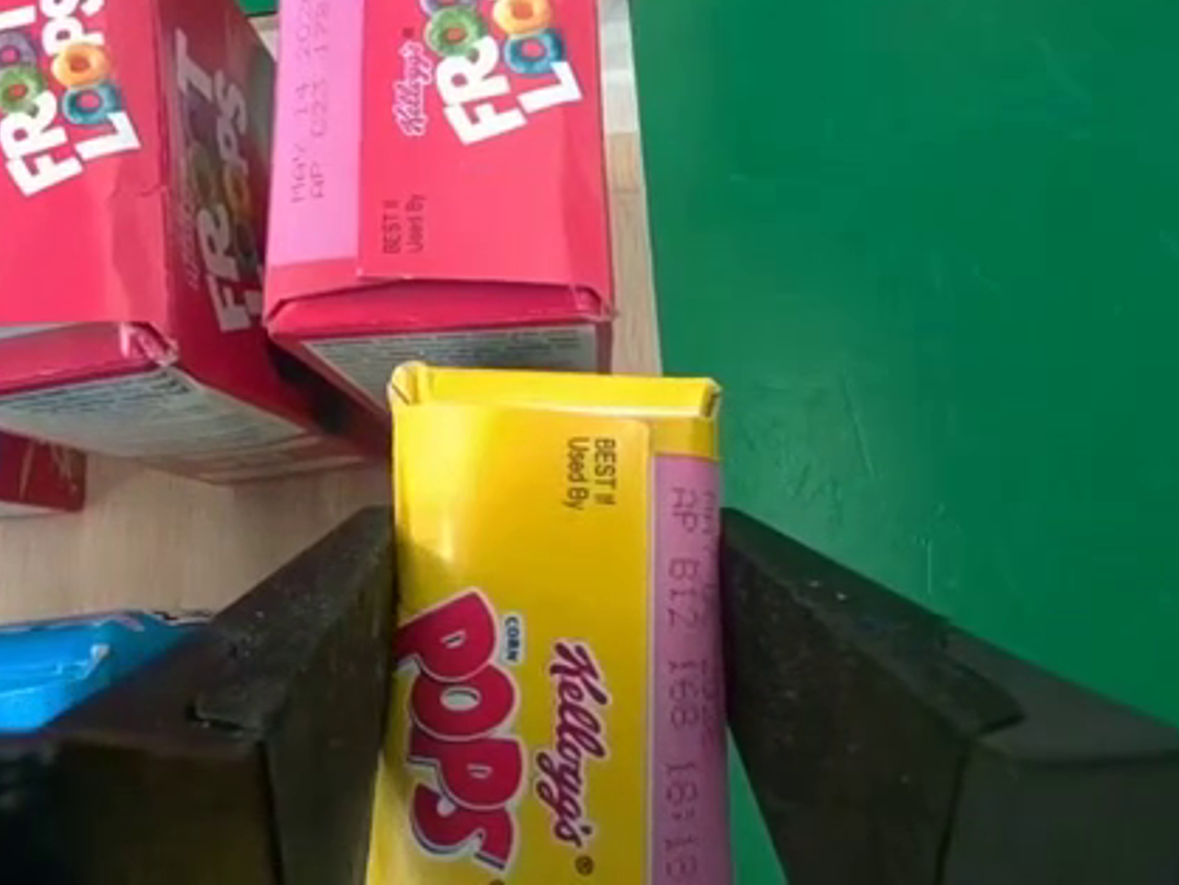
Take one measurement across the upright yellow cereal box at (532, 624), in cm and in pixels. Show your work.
Physical size ≈ 3.3 cm
Opposite edges: (399, 624), (720, 624)
Apparent size = 720 - 399 = 321 px
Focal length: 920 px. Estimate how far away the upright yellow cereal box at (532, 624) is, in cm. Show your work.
Depth = focal length · physical size / apparent size = 920 · 3.3 / 321 = 9.5 cm
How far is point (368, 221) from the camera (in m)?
0.11
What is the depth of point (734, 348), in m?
0.37
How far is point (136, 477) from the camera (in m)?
0.23
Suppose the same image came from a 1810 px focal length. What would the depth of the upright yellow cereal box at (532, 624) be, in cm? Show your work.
Depth = focal length · physical size / apparent size = 1810 · 3.3 / 321 = 18.6 cm
